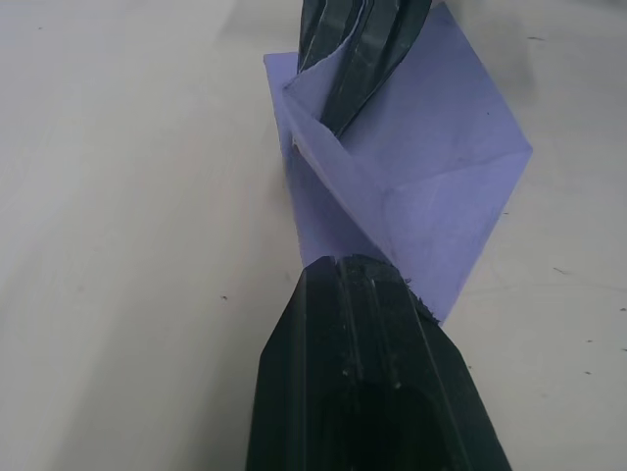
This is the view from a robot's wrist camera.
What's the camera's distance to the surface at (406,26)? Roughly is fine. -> 4 in.
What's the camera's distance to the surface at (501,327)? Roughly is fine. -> 4 in.
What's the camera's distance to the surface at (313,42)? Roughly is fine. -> 4 in.
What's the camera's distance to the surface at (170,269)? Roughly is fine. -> 4 in.
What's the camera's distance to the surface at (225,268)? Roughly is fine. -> 4 in.
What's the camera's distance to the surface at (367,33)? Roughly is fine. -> 4 in.
